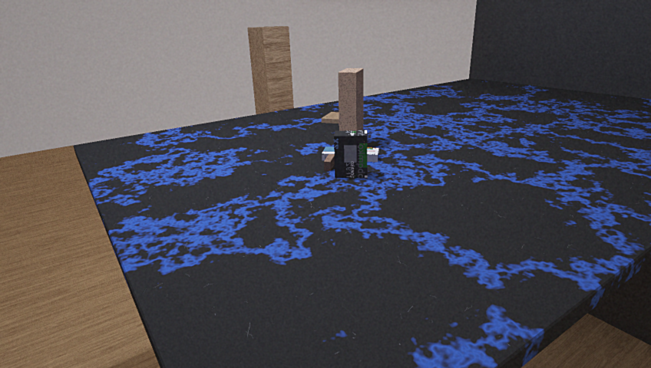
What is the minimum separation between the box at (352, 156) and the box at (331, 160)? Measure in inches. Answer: 0.4 inches
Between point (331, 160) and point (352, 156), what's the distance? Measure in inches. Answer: 2.8 inches
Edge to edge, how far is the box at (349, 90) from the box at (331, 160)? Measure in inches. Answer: 4.1 inches
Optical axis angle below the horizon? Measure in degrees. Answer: 22°
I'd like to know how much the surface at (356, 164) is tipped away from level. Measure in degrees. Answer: 90°
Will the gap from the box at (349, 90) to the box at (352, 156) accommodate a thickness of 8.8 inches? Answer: nope
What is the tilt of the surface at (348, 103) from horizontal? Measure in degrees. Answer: 90°
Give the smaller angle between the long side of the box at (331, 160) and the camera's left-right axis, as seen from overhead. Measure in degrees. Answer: 78°
